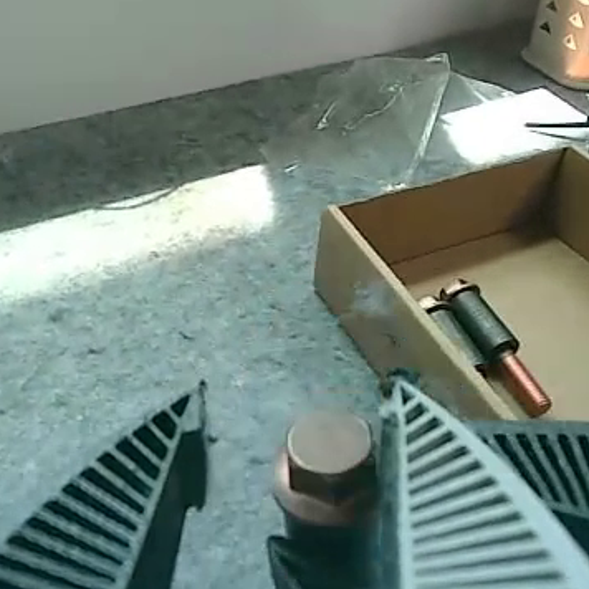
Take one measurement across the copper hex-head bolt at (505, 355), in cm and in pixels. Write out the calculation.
True size ≈ 7.2 cm
Edge pixels: (453, 283), (545, 410)
Apparent size = sqrt((545 - 453)^2 + (410 - 283)^2) = 157 px
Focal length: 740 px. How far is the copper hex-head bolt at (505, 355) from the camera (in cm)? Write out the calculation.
Distance = focal length * true size / apparent size = 740 * 7.2 / 157 = 33.9 cm
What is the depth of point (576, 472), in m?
0.129
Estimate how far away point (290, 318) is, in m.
0.362
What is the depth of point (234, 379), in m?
0.331
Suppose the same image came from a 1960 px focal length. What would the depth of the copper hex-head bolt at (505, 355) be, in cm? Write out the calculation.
Distance = focal length * true size / apparent size = 1960 * 7.2 / 157 = 89.9 cm
